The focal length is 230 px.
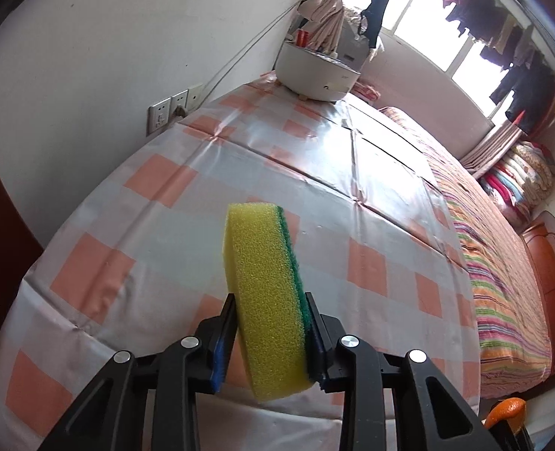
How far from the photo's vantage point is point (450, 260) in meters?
0.32

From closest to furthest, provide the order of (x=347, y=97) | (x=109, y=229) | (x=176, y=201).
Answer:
(x=109, y=229) < (x=176, y=201) < (x=347, y=97)

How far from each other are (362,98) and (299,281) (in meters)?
2.32

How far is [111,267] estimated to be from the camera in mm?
133

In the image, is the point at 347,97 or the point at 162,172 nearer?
the point at 162,172

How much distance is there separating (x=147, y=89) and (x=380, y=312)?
0.61 m

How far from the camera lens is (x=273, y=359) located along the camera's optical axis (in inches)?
3.21

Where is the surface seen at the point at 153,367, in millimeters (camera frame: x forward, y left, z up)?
(61, 44, -50)

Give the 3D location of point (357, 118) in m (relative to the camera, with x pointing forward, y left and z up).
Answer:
(0.557, -0.220, 0.296)

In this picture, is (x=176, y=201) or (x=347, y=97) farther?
(x=347, y=97)

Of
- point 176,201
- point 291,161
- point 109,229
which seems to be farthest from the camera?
point 291,161

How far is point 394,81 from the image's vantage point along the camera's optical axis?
6.103 ft

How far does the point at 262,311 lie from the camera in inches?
3.54

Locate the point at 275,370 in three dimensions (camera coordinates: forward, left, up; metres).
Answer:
(0.080, 0.000, -0.058)

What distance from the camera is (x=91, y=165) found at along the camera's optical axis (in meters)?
0.35

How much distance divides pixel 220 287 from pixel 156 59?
0.53 meters

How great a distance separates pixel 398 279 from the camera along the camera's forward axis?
0.774ft

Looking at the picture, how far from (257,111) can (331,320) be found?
35.6 centimetres

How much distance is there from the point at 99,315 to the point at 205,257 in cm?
9.3

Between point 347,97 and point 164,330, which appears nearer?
point 164,330

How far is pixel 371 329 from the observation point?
0.601ft

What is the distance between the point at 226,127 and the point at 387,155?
1.198ft

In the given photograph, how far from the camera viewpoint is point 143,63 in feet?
1.11
